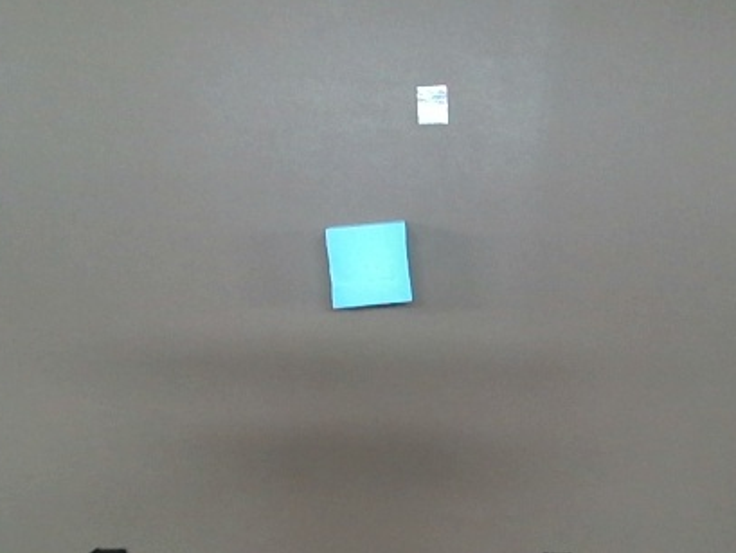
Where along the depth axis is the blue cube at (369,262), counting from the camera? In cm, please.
55.2 cm

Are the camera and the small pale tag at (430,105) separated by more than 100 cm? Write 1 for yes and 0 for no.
0

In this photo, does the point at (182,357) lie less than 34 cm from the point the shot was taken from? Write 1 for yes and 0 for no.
0

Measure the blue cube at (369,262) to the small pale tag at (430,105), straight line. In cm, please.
13.4 cm

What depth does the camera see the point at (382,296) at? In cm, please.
55.4 cm

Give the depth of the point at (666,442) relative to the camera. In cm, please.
59.2 cm

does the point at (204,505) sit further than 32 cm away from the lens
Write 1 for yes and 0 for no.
1

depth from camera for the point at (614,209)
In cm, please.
56.8 cm

